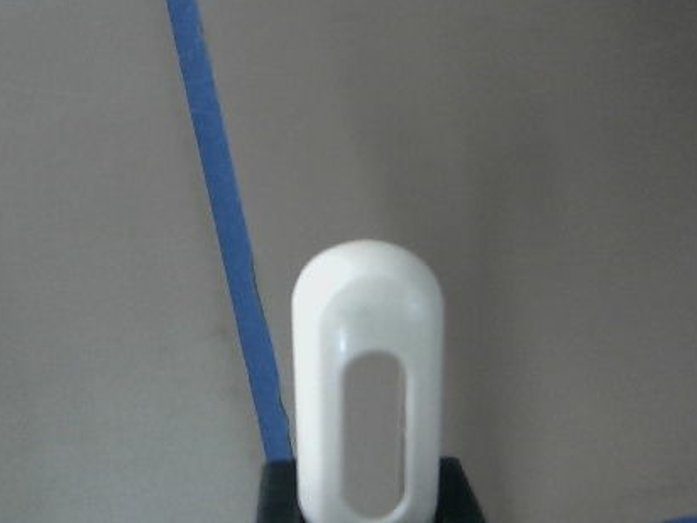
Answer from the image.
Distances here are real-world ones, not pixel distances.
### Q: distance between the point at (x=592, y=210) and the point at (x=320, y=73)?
3.8 inches or so.

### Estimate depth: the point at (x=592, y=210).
The point at (x=592, y=210) sits about 9.9 inches away.

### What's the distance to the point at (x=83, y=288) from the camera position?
Depth: 10.1 inches.

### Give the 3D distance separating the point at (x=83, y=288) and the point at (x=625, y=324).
6.9 inches

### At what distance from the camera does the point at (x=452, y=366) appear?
The camera is 9.9 inches from the point at (x=452, y=366).

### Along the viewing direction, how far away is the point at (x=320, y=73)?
That's 10.0 inches.

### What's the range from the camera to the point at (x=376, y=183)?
10.0 inches.

